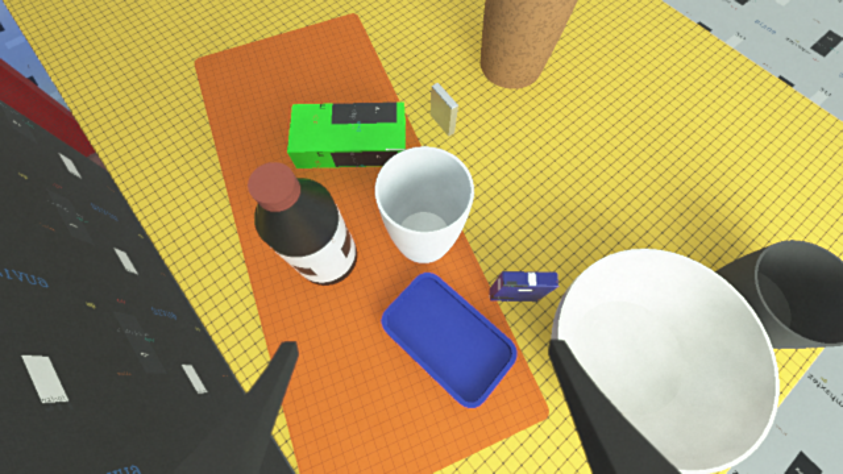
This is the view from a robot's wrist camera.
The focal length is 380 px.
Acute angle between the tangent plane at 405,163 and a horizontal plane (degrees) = 89
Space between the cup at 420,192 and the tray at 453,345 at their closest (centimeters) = 1.1
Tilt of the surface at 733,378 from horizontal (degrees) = 62
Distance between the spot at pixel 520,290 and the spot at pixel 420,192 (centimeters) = 13.5
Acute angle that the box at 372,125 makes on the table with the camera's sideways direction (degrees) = 2
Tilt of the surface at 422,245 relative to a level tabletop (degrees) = 87
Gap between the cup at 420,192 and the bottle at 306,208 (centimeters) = 3.2
